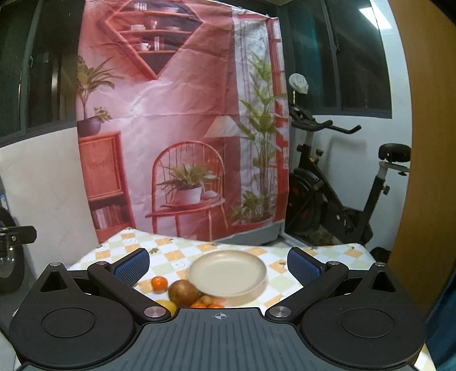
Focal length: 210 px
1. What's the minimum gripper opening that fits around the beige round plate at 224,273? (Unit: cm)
I'd say 19.9 cm.
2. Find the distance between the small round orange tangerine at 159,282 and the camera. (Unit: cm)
Roughly 47.5 cm.
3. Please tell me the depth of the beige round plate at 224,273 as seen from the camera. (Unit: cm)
The depth is 53.9 cm.
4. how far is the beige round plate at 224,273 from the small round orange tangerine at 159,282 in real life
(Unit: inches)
Roughly 6.7 in.
